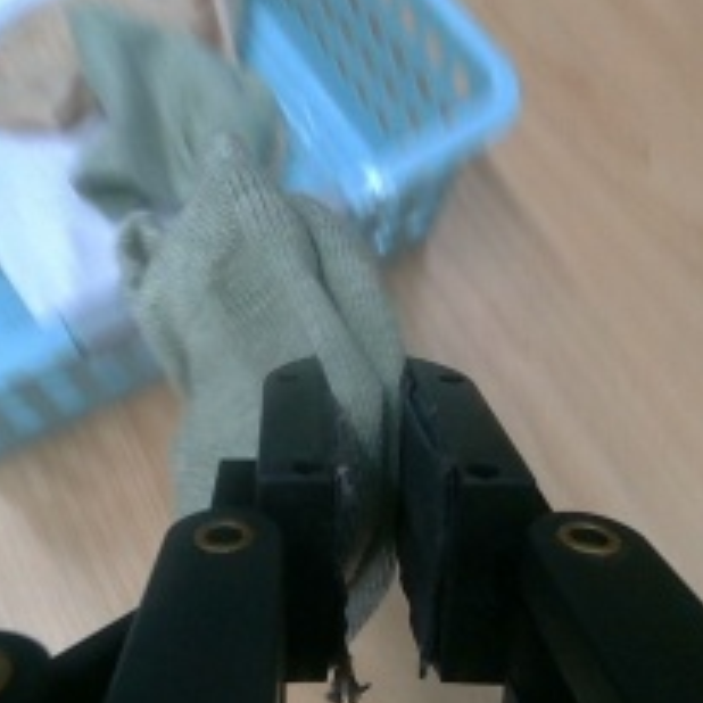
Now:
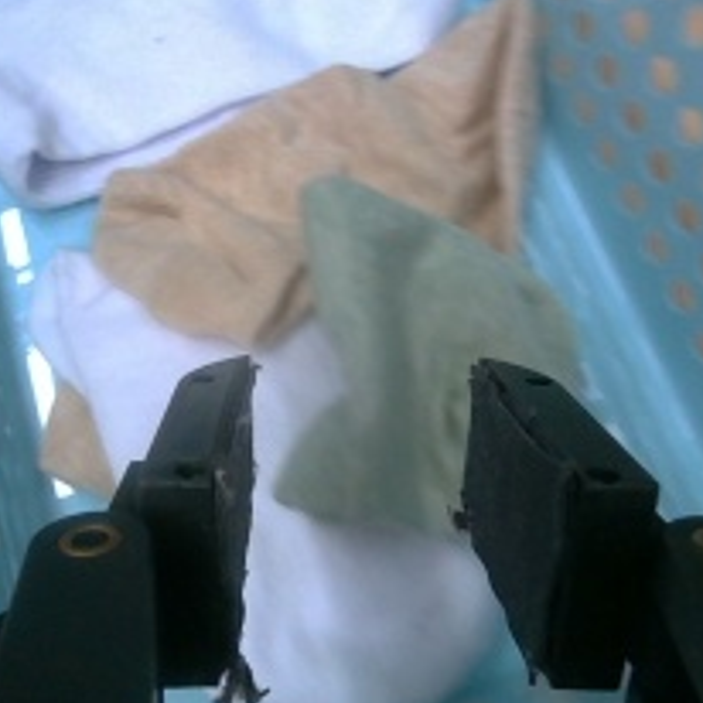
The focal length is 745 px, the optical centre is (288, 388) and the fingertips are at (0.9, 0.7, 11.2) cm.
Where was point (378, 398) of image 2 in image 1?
[133, 144]
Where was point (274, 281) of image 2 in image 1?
[63, 87]
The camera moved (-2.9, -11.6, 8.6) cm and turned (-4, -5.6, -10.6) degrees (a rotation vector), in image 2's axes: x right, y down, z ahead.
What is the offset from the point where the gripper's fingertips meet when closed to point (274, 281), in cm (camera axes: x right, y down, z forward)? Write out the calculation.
Same point in image 1: (63, 87)
Lens distortion: small
With the camera's turn undone = (63, 87) rotated by (4, 5.6, 10.6) degrees = (198, 1)
Shift in y = 1 - 281 = -280 px
Pixels from centre = 1 - 388 = -387 px
Depth = (focal length * move down - pixels from centre * move ahead) / shift = (745 * (-11.6) - (-387) * 8.6) / (-280) = (-8642 - (-3328.2)) / (-280) = -5313.8 / (-280) = 19.0 cm
Right of the camera = (x - centre x) * depth / focal length = (274 - 288) * 19.0 / 745 = -0.4 cm
Down from the camera = (y - centre y) * depth / focal length = (281 - 388) * 19.0 / 745 = -2.7 cm
From the fingertips = (right, down, depth) - fingertips = (-0.4, -2.7, 19.0) - (0.9, 0.7, 11.2) = (-1.3, -3.4, 7.8) cm
Between the fingers? no
